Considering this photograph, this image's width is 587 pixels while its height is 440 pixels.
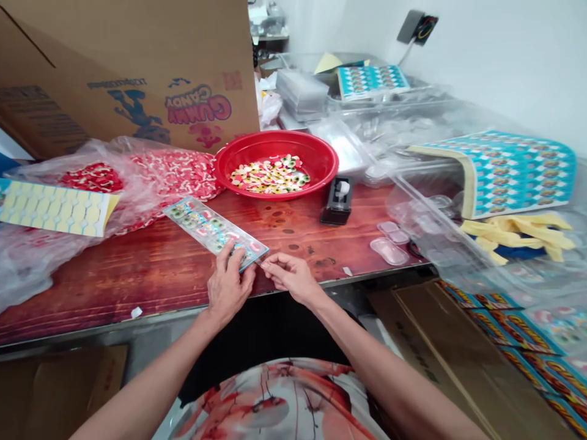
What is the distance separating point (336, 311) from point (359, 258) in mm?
182

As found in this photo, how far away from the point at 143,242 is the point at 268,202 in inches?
13.09

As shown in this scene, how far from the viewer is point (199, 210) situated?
416 millimetres

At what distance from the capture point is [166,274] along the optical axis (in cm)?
37.1

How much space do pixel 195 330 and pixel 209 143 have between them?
0.642 metres

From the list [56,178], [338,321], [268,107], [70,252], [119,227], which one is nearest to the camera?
[338,321]

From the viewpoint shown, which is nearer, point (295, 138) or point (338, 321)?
point (338, 321)

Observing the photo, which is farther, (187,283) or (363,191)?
(363,191)

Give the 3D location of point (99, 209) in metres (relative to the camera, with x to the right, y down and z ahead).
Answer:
(-0.371, -0.027, 0.322)

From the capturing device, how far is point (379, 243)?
462mm

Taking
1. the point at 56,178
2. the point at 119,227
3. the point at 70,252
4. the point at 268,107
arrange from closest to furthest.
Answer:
the point at 70,252 → the point at 119,227 → the point at 56,178 → the point at 268,107

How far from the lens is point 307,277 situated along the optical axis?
1.046ft

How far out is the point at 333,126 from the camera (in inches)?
25.19

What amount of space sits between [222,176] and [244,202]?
10.8cm

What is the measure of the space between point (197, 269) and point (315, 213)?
32.8 cm

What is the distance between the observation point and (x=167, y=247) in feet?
1.343

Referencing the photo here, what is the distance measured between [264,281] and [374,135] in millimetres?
636

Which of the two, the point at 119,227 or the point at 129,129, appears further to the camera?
the point at 129,129

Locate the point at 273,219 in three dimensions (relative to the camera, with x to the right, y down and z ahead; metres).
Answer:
(-0.052, -0.003, 0.484)

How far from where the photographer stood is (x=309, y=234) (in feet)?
1.521

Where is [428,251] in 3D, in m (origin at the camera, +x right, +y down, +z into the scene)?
(0.281, 0.089, 0.441)

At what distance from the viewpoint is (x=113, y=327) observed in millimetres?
579

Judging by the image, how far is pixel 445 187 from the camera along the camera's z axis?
0.518 metres
